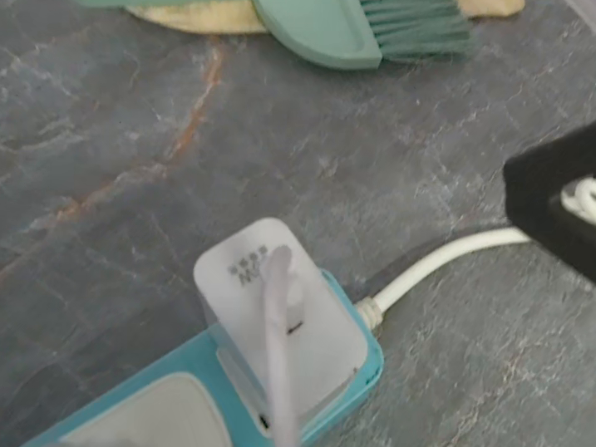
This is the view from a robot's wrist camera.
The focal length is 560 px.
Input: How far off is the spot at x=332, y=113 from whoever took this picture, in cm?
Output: ~29.0 cm
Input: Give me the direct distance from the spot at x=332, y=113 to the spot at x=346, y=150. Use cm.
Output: ~2.2 cm
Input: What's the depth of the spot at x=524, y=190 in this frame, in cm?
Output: ~11.6 cm
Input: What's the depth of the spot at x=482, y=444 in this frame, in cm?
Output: ~22.6 cm
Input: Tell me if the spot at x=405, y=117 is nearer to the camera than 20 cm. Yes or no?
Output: no
